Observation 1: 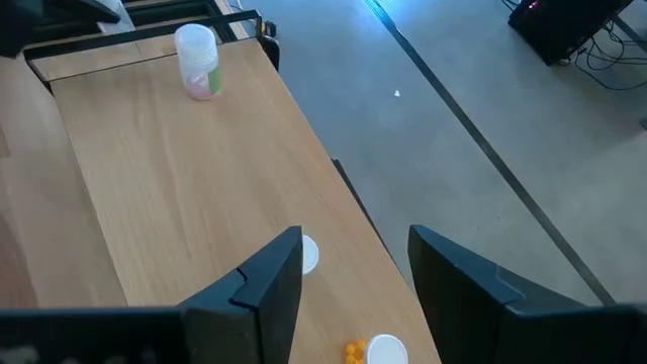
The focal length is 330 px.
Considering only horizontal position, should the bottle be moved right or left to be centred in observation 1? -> right
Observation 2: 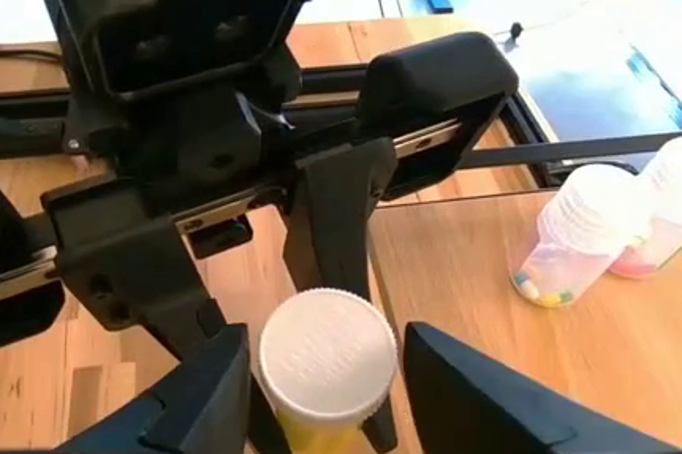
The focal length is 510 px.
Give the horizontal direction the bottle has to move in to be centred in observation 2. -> left
